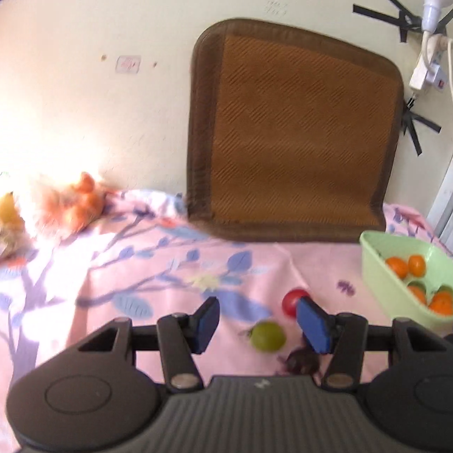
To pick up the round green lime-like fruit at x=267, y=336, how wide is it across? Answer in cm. 2.8cm.
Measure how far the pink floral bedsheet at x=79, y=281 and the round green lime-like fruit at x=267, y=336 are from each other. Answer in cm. 17.8cm.
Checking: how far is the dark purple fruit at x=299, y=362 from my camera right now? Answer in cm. 18.0cm.
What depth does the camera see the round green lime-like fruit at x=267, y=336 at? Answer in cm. 19.3cm.
